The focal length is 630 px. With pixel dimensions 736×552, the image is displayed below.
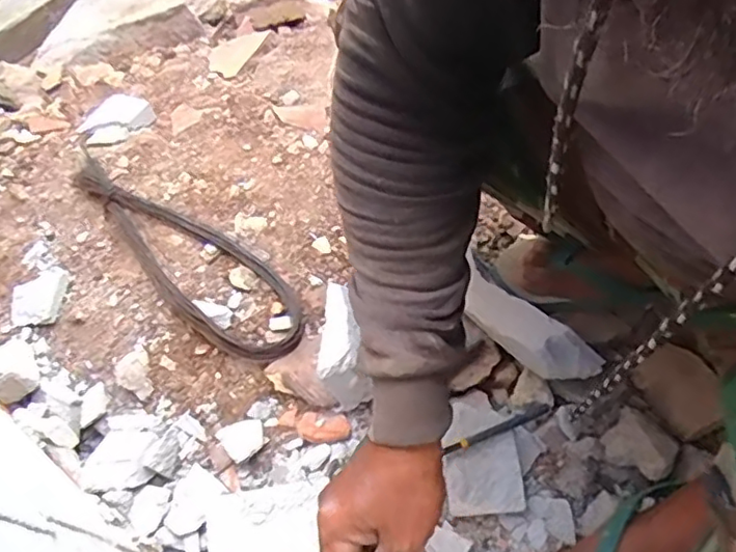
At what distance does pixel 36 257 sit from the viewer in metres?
0.890

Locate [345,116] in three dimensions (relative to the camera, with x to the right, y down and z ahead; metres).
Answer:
(-0.015, -0.106, 0.417)

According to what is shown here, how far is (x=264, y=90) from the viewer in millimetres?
1021

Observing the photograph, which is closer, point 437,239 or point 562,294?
point 437,239

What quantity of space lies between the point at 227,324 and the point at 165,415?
0.445 feet

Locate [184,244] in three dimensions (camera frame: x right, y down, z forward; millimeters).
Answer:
(-244, -42, 832)

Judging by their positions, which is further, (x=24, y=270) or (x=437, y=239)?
(x=24, y=270)

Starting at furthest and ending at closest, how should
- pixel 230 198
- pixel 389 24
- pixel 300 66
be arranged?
pixel 300 66 > pixel 230 198 > pixel 389 24

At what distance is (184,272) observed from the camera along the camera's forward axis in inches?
32.18

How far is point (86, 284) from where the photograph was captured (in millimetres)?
862

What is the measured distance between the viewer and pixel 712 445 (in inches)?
26.11

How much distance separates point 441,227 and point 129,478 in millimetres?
504

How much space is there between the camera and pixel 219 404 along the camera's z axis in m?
0.753

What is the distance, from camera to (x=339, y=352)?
0.654 m

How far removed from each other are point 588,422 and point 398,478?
0.337 metres

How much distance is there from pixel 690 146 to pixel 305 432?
52.6 centimetres

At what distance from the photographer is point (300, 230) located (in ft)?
2.775

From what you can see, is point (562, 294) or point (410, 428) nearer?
point (410, 428)

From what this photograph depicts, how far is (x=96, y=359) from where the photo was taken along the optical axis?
2.695 ft

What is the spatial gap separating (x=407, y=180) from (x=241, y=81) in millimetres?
708

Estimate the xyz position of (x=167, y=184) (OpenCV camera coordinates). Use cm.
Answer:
(-28.4, -13.0, 88.9)

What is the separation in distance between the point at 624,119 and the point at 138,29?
1042 mm

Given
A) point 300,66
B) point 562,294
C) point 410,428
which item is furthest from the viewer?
point 300,66
